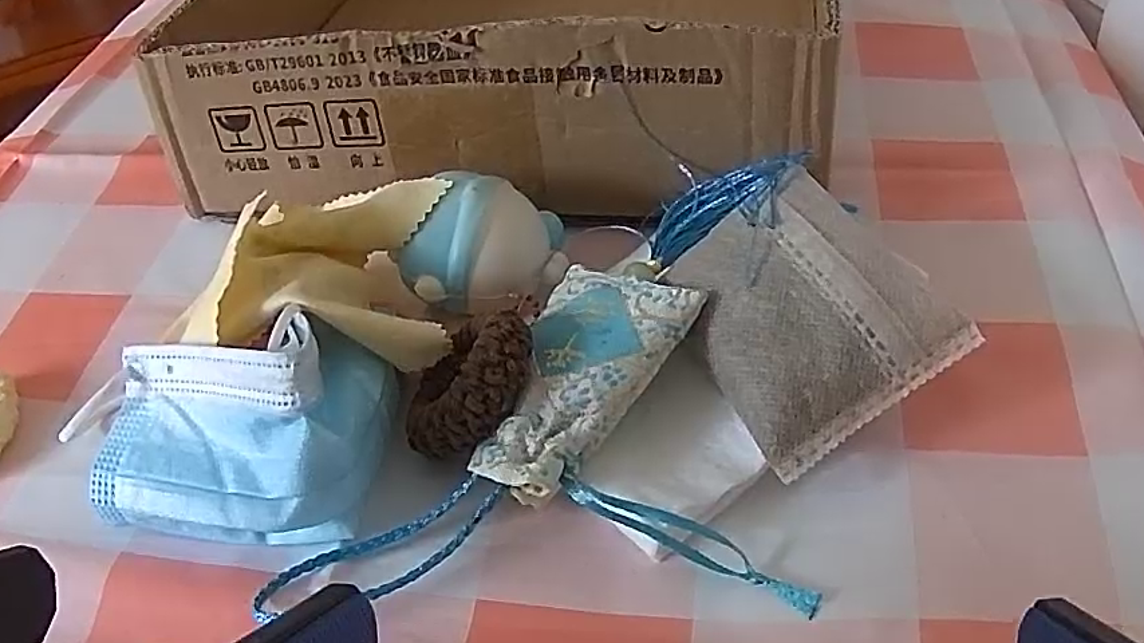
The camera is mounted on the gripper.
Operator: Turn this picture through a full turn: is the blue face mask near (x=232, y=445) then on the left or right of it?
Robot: Left.
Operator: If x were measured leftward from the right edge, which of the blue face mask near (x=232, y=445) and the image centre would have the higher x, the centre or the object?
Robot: The object.
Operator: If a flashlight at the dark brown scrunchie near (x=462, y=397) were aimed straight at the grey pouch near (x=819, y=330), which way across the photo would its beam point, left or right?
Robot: Right.
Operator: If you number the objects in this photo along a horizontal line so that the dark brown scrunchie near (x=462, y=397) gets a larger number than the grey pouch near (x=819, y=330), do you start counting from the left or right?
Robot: Right.
